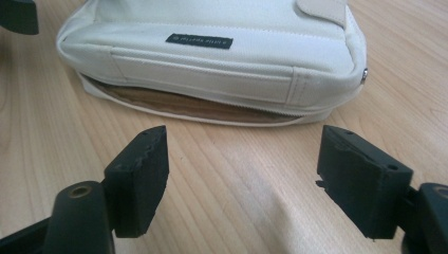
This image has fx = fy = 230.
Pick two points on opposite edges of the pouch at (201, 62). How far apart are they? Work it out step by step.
Real size ≈ 19.9 cm
Edge pixels: (67, 62), (366, 62)
Size in the image = 366 − 67 = 299 px
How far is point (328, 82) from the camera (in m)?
0.133
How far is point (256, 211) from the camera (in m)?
0.142
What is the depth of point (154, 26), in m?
0.157
